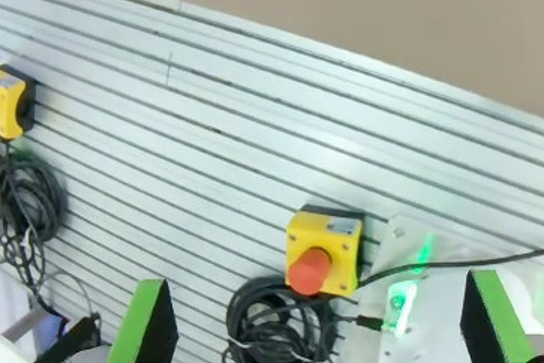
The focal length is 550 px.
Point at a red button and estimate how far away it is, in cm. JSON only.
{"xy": [307, 272], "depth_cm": 52.0}
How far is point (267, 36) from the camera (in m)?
0.562
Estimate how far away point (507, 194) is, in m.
0.527
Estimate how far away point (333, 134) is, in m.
0.572
